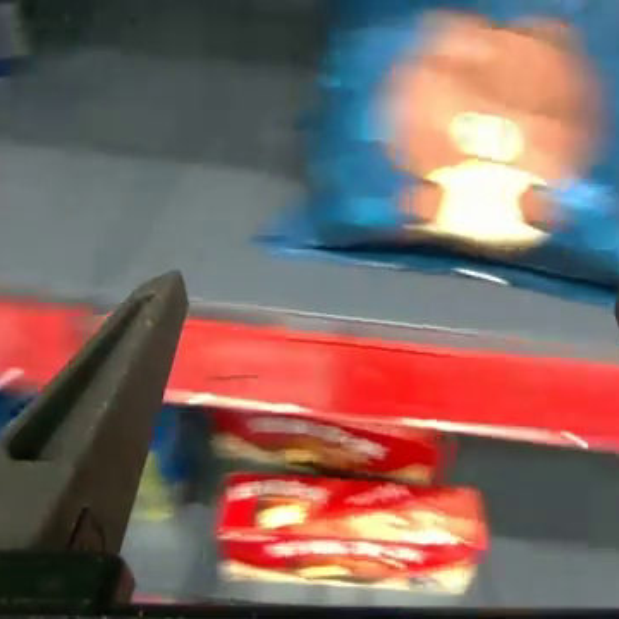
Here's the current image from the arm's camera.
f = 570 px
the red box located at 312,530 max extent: 24 cm.
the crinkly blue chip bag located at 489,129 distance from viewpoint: 24 cm.
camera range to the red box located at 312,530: 49 cm.
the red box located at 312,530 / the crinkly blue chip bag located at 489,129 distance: 38 cm.
